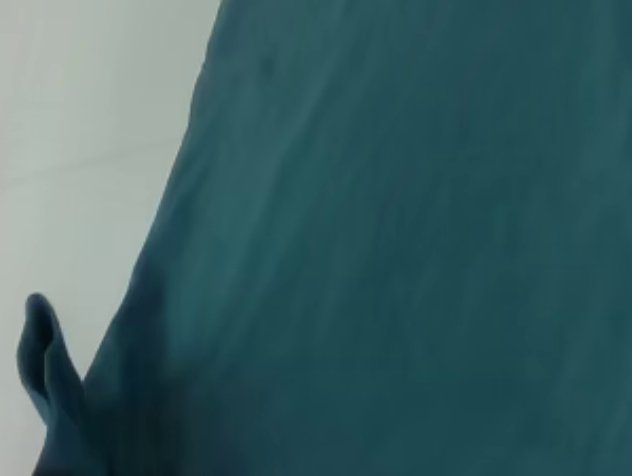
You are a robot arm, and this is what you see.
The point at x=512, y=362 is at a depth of 408 millimetres.
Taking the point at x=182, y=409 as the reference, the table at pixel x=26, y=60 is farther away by 276 millimetres.
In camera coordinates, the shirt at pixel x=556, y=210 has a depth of 421 millimetres.
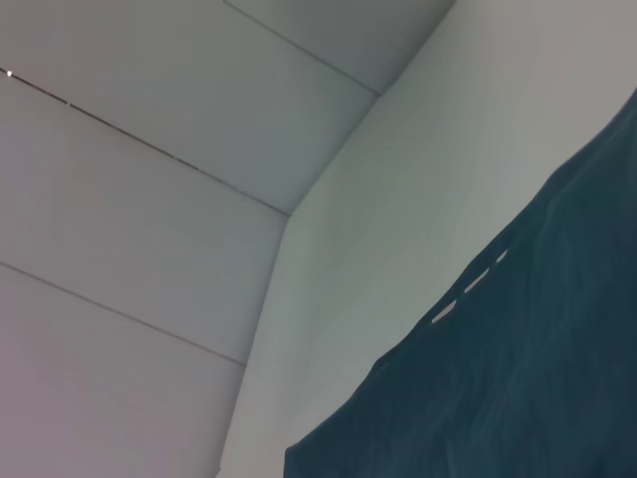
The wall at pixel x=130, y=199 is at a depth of 1146 millimetres.
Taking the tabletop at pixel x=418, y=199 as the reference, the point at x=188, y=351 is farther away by 369 millimetres.
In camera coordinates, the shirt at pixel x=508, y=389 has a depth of 396 millimetres.
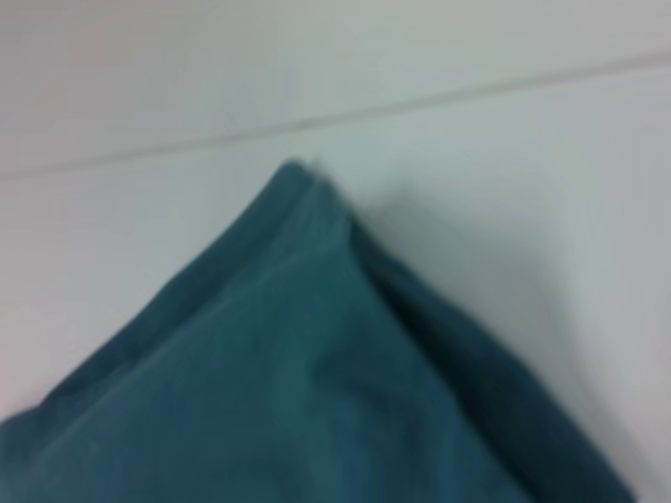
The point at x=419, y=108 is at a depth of 353 millimetres.
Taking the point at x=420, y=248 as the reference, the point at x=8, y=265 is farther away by 123 millimetres.
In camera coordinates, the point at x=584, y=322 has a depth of 280 millimetres.
